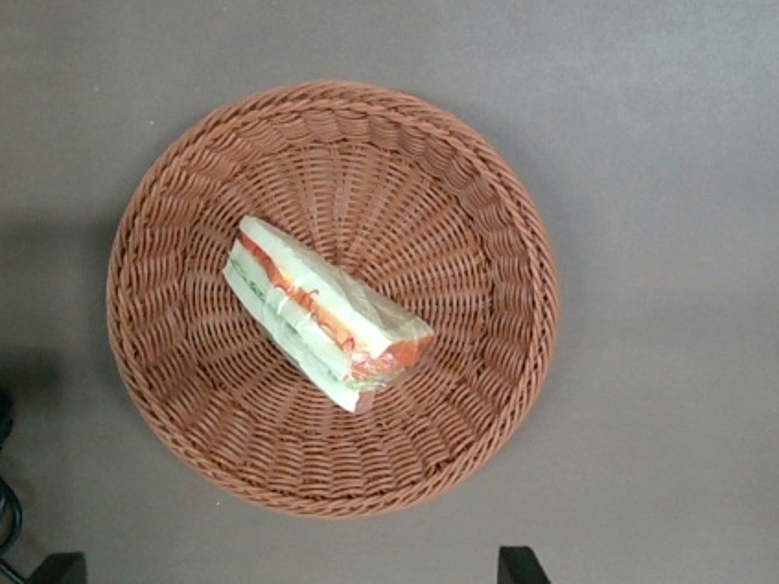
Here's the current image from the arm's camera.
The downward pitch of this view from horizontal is 76 degrees.
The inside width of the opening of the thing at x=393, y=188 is 0.273 m.
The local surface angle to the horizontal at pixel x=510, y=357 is 60 degrees.
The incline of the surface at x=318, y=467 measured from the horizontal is 53 degrees.
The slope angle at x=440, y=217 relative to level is 13 degrees.
